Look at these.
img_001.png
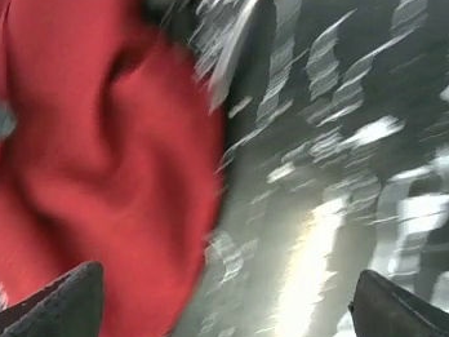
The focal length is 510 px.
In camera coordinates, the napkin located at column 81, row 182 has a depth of 0.295m.
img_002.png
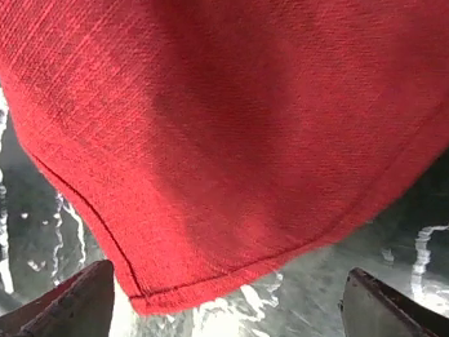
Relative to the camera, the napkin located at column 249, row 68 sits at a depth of 0.150m.
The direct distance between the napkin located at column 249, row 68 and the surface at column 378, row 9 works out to 0.038m.
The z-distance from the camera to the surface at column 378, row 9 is 0.133m.
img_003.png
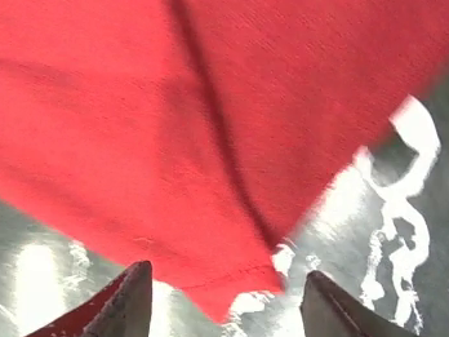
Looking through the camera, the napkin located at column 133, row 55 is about 0.187m away.
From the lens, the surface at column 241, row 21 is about 0.175m away.
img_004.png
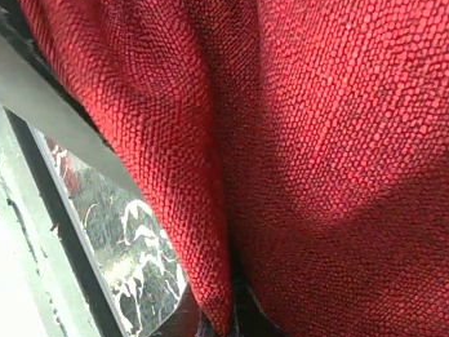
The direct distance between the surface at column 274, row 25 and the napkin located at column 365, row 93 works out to 0.027m.
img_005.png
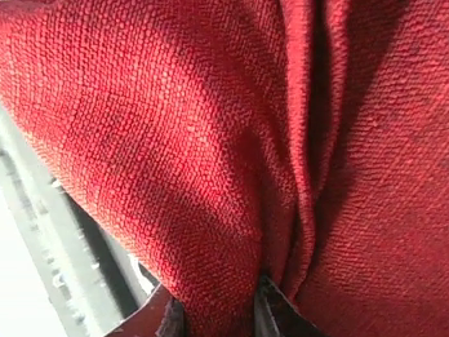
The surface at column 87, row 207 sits 0.116m from the camera.
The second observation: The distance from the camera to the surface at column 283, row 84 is 0.150m.
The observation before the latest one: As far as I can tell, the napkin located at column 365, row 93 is 0.091m from the camera.
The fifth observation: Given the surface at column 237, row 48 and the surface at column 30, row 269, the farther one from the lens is the surface at column 30, row 269.
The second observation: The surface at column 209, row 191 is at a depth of 0.150m.
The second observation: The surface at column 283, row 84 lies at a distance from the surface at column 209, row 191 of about 0.038m.
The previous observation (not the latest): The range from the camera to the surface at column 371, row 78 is 0.090m.
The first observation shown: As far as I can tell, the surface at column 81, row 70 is 0.295m from the camera.
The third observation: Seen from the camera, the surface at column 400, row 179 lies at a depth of 0.184m.
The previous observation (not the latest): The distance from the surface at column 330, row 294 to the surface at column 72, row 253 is 0.221m.
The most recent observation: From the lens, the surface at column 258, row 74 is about 0.110m away.
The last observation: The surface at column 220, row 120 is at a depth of 0.105m.
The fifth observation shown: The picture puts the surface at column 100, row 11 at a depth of 0.105m.
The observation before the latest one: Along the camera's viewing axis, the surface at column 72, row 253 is 0.296m out.
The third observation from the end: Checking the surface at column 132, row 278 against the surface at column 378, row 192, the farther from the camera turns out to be the surface at column 378, row 192.
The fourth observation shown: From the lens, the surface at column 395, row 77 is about 0.086m away.
